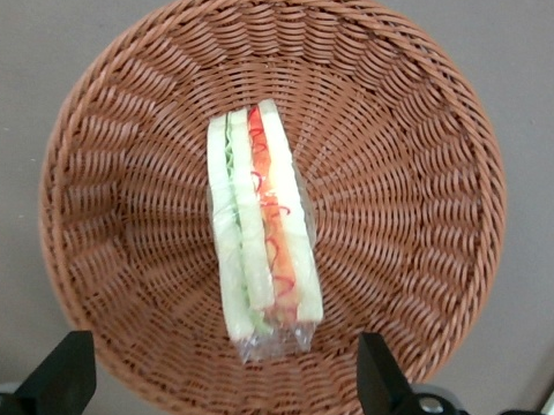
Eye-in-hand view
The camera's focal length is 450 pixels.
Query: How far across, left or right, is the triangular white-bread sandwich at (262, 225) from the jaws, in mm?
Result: 12 mm to the right
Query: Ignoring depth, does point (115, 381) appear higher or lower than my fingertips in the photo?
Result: Lower
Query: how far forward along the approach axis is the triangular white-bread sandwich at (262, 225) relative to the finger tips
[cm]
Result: Around 7.6 cm
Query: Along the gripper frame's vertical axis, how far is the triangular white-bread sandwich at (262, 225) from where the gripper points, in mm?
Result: 25 mm up
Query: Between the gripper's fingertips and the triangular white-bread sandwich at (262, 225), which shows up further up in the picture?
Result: The triangular white-bread sandwich at (262, 225)
